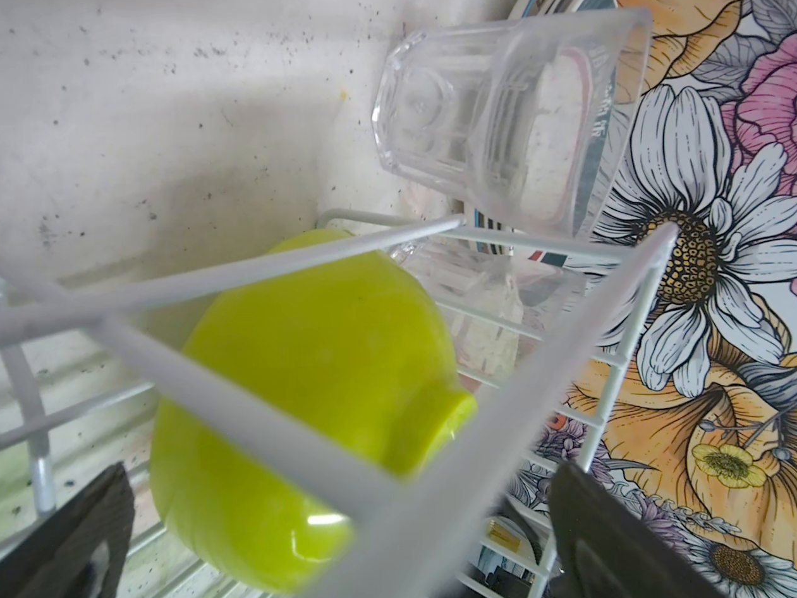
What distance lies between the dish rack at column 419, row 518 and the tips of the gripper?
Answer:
5.3 cm
